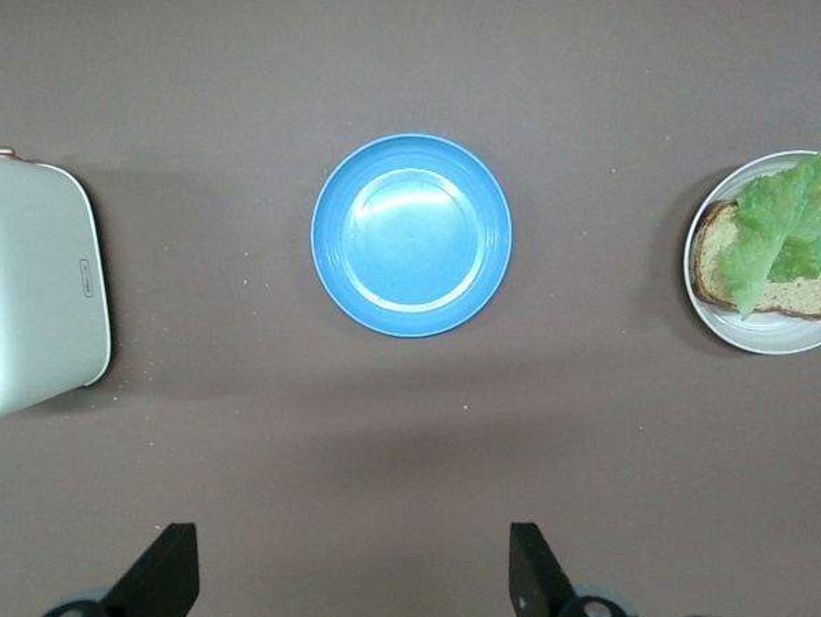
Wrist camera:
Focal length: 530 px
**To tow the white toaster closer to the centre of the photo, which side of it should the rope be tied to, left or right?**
right

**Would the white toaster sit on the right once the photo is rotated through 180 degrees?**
yes

